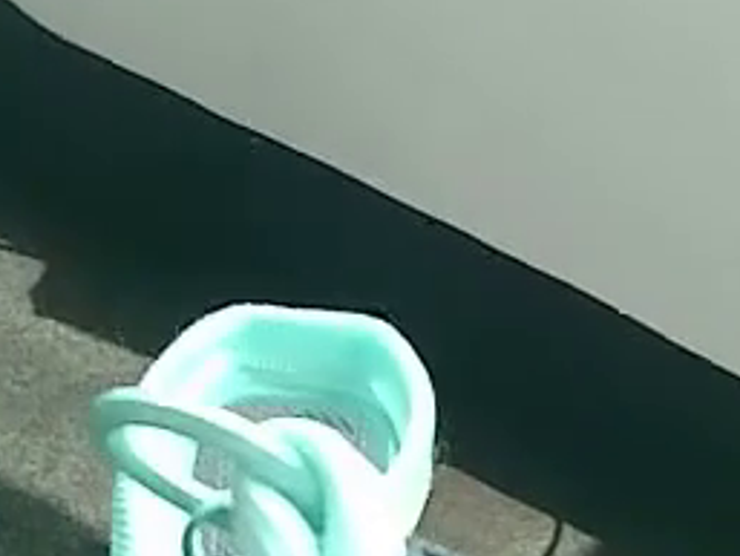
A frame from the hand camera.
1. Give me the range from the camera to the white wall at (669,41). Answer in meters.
0.445 meters or so.
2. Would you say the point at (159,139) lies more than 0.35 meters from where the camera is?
Yes
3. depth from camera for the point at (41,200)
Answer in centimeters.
Close to 54.2 centimeters.
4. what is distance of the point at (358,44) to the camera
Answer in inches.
Close to 19.3 inches.
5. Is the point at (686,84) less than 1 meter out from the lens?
Yes
